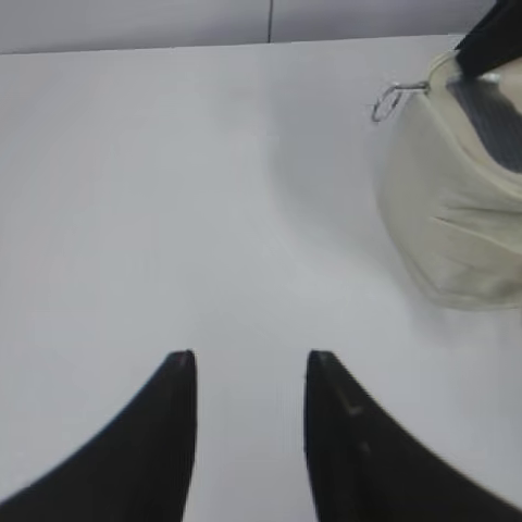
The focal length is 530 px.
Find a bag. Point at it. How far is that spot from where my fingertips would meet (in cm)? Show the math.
Where the fingertips would meet: at (251, 401), depth ≈ 12.0 cm
Bag: at (479, 218), depth ≈ 35.6 cm
Forward = object depth − fingertip depth = 35.6 − 12.0 = 23.6 cm
Right of the fingertips ≈ 15.6 cm
Down from the fingertips ≈ -5.2 cm
Straight-line distance = √(forward² + right² + down²) = √(23.6² + 15.6² + (-5.2)²) = 28.8 cm
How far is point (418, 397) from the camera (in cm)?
37.5
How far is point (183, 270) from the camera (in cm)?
44.3
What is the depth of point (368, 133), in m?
0.555
